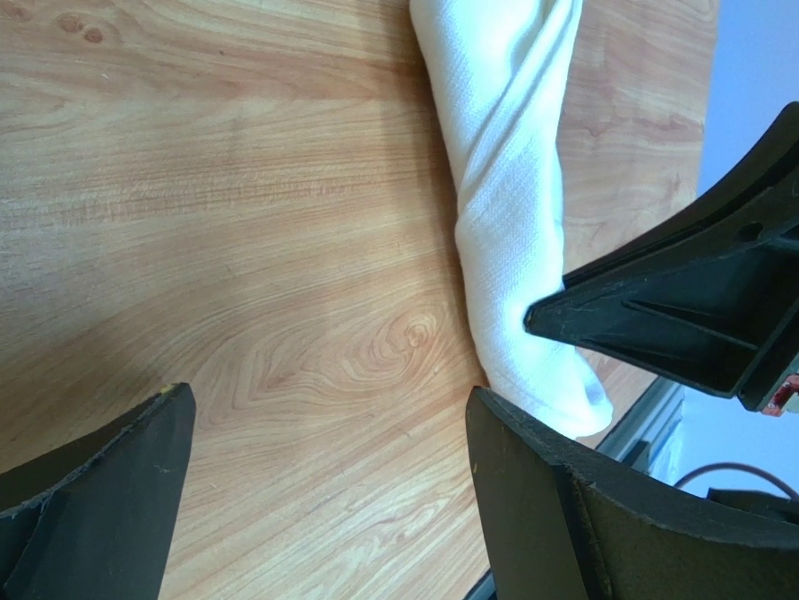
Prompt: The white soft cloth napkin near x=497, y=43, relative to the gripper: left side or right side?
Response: Right

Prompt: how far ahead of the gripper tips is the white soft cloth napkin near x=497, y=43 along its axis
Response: Around 12.6cm

